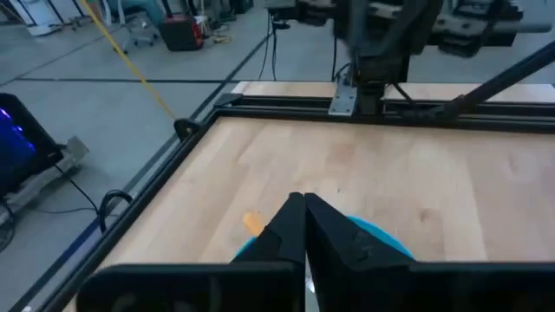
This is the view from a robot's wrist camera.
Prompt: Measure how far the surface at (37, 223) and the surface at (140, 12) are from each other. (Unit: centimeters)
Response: 394.1 centimeters.

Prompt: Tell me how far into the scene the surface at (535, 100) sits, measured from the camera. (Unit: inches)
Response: 21.2 inches.

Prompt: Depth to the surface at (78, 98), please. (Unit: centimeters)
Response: 318.4 centimeters.

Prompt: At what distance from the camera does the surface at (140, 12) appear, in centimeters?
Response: 448.9 centimeters.

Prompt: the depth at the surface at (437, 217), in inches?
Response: 15.9 inches.

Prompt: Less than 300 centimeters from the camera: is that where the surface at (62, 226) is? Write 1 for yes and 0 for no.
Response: 1

